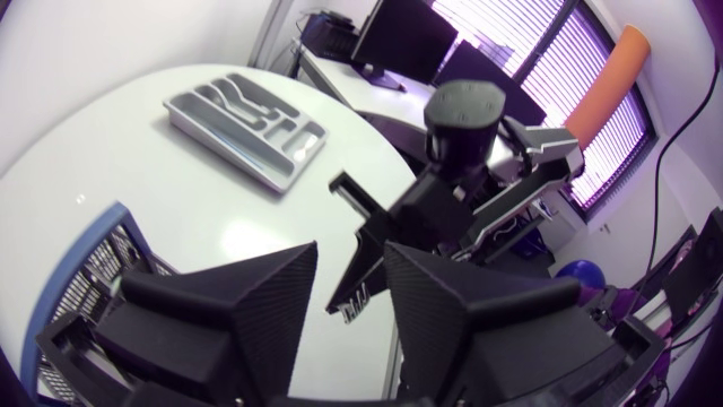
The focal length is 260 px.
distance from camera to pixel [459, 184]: 20.6 cm.
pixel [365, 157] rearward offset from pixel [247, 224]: 33.2 cm.
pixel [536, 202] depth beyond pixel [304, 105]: 64.6 cm.
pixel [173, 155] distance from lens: 43.2 cm.
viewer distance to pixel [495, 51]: 193.9 cm.
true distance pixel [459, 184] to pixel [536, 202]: 173.9 cm.
